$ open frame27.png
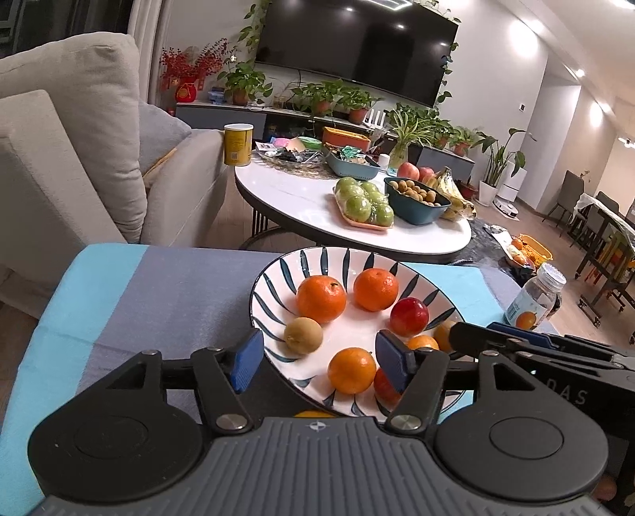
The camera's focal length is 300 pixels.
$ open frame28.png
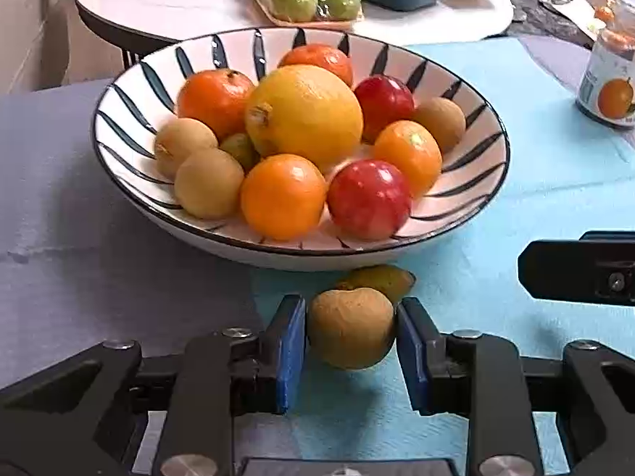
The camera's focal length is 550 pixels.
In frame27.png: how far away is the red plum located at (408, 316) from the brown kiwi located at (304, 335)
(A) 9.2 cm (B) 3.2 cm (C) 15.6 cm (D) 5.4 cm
A

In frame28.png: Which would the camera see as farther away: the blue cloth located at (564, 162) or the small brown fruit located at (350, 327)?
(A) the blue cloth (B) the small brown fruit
A

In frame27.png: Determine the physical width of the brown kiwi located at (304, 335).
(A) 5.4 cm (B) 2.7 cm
B

